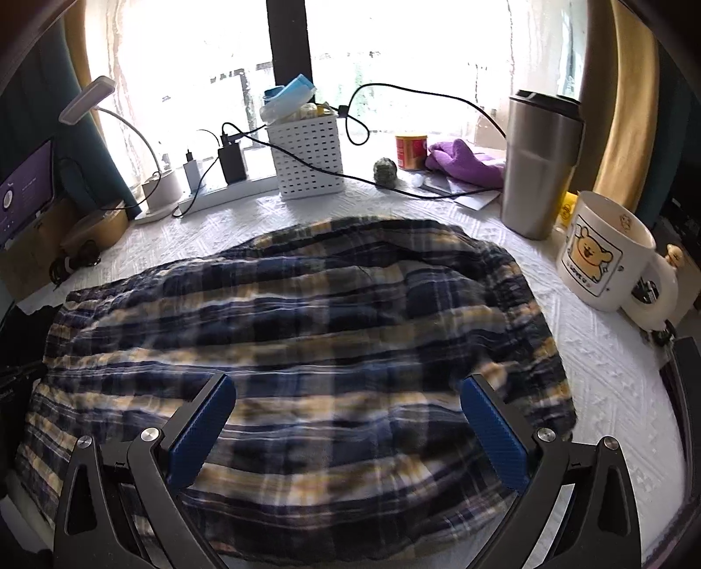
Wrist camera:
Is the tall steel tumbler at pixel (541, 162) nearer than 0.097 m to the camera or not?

no

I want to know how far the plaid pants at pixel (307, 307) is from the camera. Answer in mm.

164 mm

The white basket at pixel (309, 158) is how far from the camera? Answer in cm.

32.4 cm

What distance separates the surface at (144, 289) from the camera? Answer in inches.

7.5 in

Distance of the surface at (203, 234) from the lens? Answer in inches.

12.8 in

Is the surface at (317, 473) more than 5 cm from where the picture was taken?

yes

